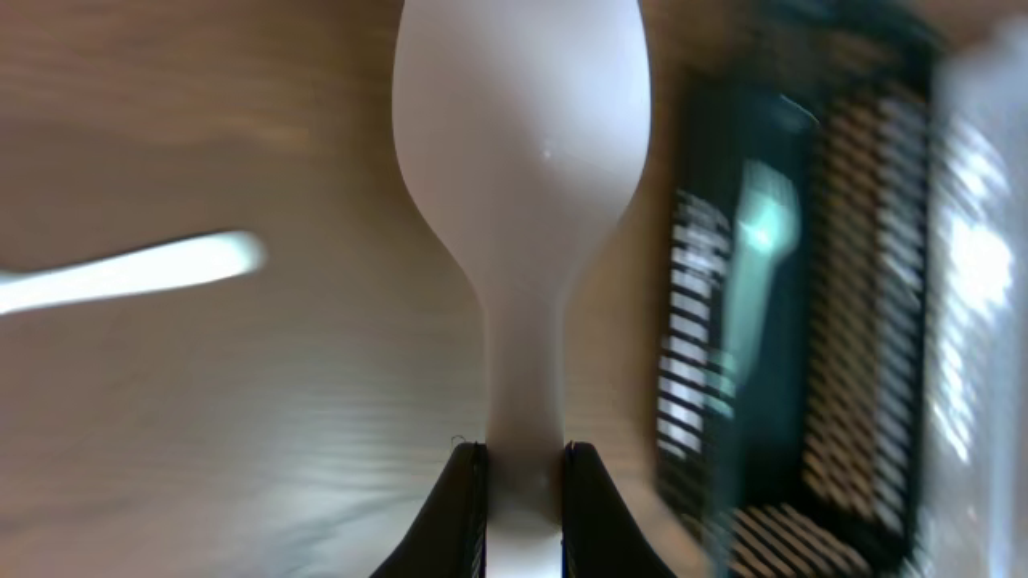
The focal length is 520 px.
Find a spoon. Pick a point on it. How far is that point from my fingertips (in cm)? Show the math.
Where the fingertips would meet: pixel (511, 474), depth ≈ 9.5 cm
Spoon: pixel (201, 259), depth ≈ 25.9 cm
Forward = object depth - fingertip depth = 25.9 - 9.5 = 16.4 cm
Right of the fingertips ≈ -15.7 cm
Down from the fingertips ≈ -4.9 cm
Distance = √(forward² + right² + down²) = √(16.4² + (-15.7)² + (-4.9)²) = 23.2 cm
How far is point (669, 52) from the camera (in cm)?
32.5
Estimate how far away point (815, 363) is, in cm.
32.3
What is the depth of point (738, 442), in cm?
33.4
